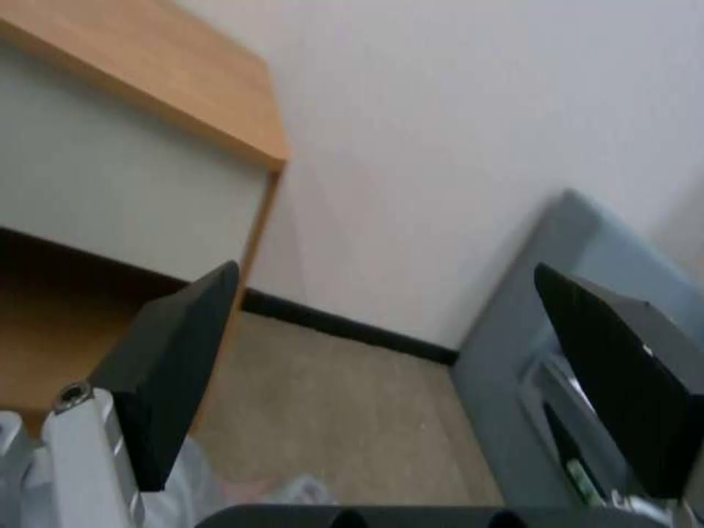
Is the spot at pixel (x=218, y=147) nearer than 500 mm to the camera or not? yes
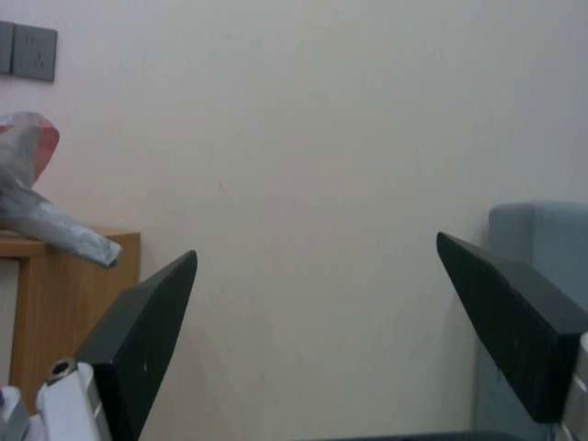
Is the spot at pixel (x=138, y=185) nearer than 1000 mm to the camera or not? yes
